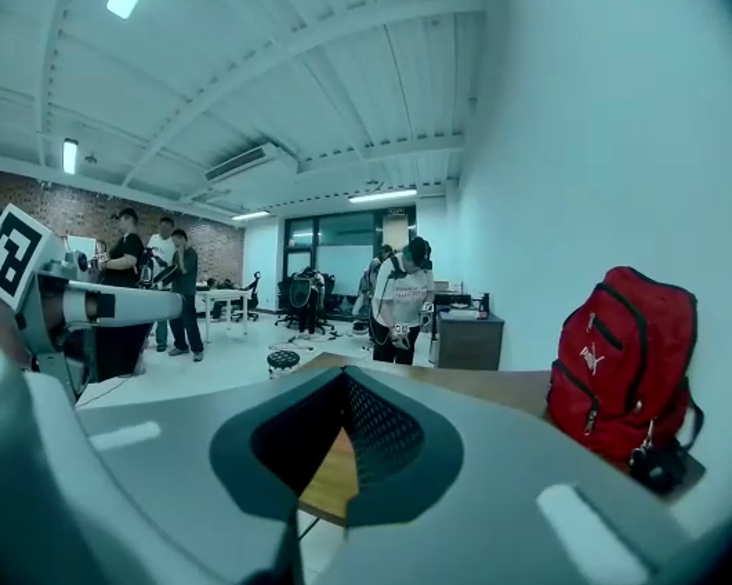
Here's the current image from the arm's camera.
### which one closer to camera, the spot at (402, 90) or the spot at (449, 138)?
The spot at (402, 90)

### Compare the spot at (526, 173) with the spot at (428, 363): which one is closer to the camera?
The spot at (526, 173)

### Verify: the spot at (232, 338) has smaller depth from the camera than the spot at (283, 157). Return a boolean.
False

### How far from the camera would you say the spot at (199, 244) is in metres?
4.20 meters

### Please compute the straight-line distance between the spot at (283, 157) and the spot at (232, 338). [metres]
2.97 meters

